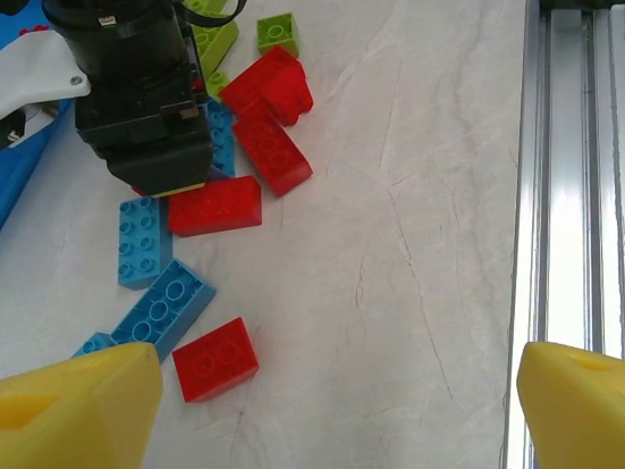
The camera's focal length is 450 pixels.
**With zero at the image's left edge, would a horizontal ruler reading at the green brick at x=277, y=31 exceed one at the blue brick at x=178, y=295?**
yes

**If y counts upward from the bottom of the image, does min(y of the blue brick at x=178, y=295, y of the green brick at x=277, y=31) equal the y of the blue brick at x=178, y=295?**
yes

